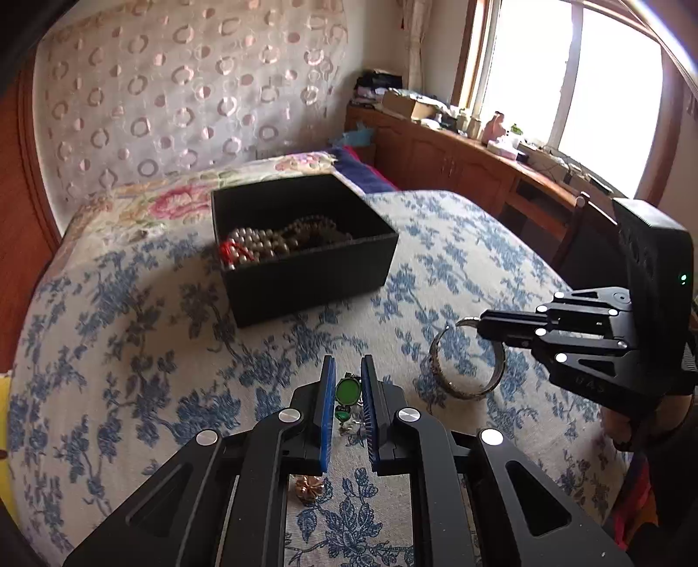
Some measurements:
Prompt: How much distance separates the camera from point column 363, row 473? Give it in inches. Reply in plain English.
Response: Close to 5.1 in.

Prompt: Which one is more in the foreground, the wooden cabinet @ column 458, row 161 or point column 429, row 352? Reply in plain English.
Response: The nearer one is point column 429, row 352.

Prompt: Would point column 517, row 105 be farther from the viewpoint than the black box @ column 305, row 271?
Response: yep

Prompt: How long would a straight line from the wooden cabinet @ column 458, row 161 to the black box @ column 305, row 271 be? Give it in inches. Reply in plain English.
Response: ~56.4 in

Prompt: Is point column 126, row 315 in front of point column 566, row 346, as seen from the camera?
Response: nope

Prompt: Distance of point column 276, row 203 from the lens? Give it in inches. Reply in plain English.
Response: Estimated at 10.1 in.

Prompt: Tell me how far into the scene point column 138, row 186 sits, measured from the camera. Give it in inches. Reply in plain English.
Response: The depth is 35.8 in.

